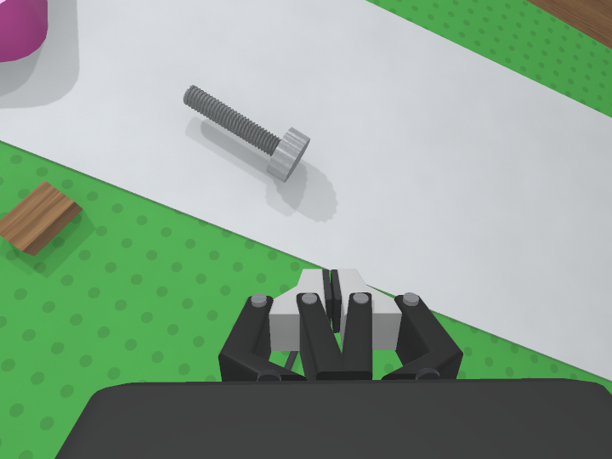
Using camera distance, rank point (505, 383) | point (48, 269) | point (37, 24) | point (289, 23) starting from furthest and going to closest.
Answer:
point (289, 23), point (37, 24), point (48, 269), point (505, 383)

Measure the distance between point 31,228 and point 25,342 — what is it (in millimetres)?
53

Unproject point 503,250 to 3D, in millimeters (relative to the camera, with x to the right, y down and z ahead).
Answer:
(128, 14, 230)

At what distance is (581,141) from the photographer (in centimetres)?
27.2

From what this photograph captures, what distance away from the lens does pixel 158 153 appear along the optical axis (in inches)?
7.86

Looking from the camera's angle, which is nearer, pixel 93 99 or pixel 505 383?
pixel 505 383

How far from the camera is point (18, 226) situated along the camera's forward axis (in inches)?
6.53

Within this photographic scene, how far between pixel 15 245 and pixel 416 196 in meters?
0.22

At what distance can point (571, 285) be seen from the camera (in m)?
0.23

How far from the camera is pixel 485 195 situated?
9.41 inches

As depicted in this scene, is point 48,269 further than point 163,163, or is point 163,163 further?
point 163,163

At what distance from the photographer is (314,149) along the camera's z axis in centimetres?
22.1

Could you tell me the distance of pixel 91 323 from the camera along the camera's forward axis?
0.561 feet

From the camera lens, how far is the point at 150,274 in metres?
0.18

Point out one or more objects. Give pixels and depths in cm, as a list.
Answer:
- block (38, 218): 16.9 cm
- bolt (252, 133): 19.4 cm

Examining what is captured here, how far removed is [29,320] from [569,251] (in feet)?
1.05

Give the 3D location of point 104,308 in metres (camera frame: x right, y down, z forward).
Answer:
(-0.099, 0.039, 0.174)

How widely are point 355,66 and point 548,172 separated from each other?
15.9cm
